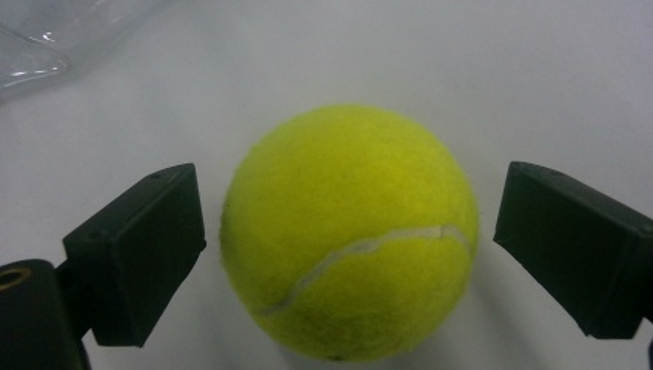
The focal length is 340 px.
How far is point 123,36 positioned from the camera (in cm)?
15.9

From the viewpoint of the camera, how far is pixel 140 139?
0.145 metres

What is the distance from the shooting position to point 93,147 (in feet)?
0.480

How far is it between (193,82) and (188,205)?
0.277 ft

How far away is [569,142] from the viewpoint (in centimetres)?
13.1

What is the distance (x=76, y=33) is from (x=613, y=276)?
0.221m

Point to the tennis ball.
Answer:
(350, 232)

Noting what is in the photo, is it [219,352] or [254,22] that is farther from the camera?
[254,22]

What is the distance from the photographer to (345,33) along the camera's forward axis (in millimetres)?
151

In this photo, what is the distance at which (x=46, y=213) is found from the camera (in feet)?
0.460

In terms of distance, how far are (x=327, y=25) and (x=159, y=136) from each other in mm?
90

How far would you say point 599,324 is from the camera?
6.7cm

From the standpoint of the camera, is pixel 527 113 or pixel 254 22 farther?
pixel 254 22

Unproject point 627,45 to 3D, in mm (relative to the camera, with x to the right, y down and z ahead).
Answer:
(126, -58, 139)

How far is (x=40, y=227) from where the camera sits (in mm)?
139

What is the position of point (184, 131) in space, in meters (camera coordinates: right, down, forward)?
(-0.062, -0.023, 0.145)
